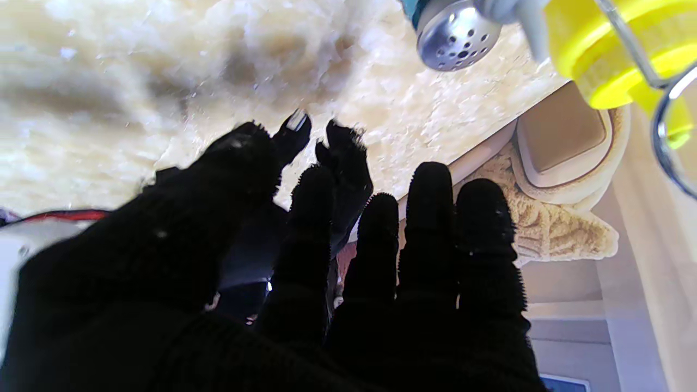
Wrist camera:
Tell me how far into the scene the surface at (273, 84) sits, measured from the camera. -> 27.7 cm
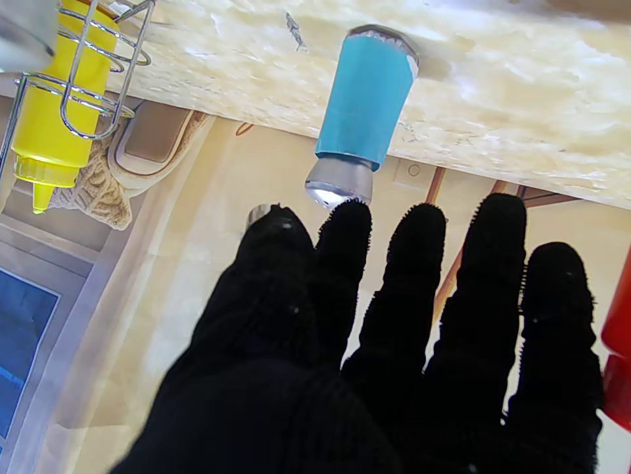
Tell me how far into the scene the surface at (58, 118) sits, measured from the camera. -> 28.1 cm
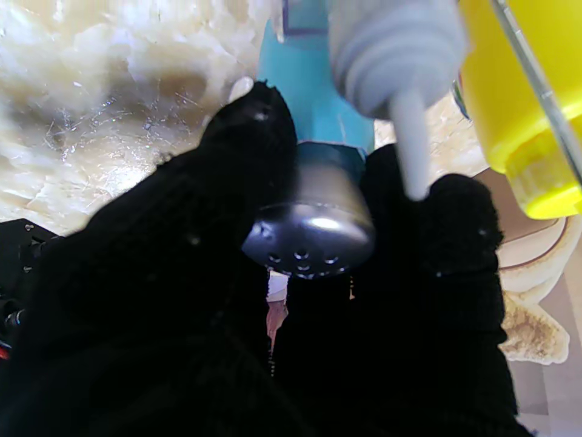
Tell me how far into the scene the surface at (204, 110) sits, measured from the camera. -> 24.5 cm
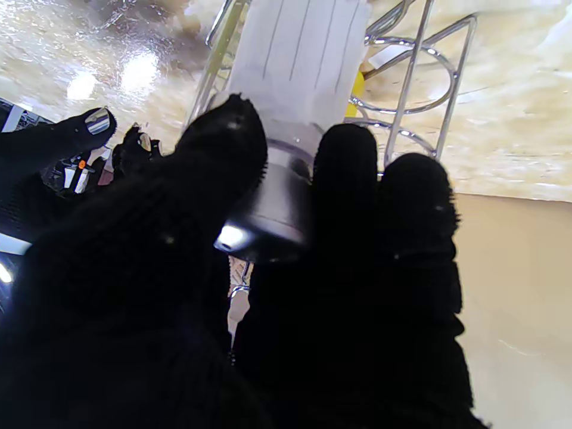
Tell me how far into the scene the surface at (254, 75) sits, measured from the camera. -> 12.3 cm
